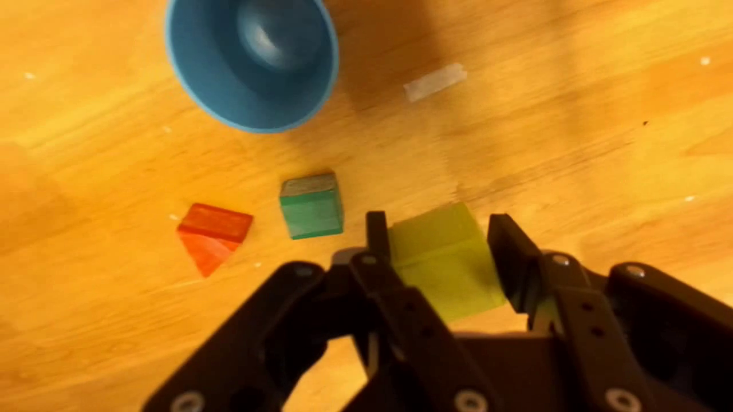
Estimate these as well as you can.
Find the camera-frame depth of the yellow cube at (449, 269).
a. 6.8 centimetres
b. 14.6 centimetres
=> b.
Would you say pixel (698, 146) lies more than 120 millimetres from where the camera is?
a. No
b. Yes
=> b.
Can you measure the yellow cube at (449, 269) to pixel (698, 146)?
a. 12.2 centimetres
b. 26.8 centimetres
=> b.
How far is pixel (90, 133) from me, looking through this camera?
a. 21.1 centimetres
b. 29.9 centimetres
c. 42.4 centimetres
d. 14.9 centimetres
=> b.
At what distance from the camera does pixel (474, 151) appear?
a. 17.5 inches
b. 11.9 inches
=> b.
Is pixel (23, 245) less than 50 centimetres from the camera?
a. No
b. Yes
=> b.
